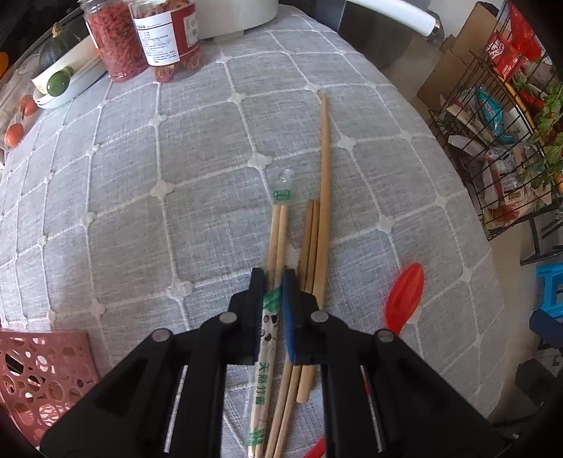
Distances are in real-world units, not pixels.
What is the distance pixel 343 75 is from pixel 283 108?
0.095m

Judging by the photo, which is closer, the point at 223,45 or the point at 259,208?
the point at 259,208

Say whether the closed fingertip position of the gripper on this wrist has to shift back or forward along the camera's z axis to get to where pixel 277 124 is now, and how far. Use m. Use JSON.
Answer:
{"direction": "forward", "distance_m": 0.028}

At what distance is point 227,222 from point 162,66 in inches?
6.75

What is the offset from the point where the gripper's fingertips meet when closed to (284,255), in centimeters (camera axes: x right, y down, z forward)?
(0.8, -1.4, -0.1)

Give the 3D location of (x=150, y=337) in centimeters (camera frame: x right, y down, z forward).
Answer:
(-4.5, 4.3, 6.2)

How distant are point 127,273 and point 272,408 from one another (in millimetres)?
129

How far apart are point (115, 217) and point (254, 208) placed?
104 millimetres

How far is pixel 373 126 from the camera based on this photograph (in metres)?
0.166

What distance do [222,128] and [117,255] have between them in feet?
0.404

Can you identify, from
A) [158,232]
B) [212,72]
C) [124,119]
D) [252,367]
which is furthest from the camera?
[212,72]

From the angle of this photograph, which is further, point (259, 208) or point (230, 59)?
point (230, 59)

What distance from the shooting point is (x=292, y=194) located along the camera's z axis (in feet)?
0.467

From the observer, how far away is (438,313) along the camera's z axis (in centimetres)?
11.9

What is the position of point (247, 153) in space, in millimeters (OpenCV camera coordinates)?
(-18, -49, 149)

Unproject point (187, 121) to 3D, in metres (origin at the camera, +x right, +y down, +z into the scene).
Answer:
(-0.070, -0.083, 0.156)

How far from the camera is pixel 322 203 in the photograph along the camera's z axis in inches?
5.40

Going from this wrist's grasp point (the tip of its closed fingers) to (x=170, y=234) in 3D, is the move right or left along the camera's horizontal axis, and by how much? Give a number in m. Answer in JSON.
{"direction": "left", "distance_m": 0.066}

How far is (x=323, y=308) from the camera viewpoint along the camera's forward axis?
119 mm

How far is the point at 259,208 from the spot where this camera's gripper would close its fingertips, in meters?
0.045

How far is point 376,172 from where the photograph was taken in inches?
5.97

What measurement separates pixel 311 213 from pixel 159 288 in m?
0.108

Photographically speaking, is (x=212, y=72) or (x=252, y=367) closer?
(x=252, y=367)

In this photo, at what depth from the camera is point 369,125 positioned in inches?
6.52

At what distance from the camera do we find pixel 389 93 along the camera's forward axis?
0.182 m

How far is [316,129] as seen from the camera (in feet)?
0.525

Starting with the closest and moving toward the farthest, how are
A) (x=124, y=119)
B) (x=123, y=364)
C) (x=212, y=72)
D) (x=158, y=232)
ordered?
(x=123, y=364), (x=158, y=232), (x=124, y=119), (x=212, y=72)
